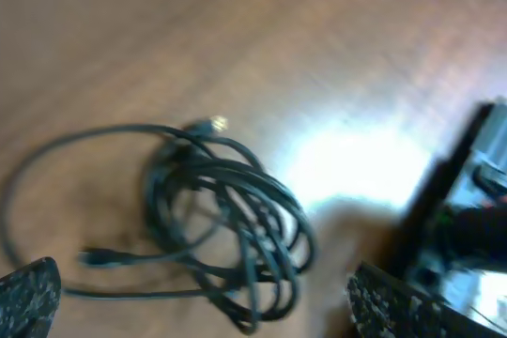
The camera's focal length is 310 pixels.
### If the gold-tipped plug at [216, 123] were turned to face toward the dark plug at [94, 255], which way would it face in the image, left or right?
Options: right | left
left

### If the dark plug at [94, 255] and the gold-tipped plug at [216, 123] were packed in a box in reverse order from how the photo shows them, which side would the dark plug at [94, 255] be on, left or right?
Options: right | left
right

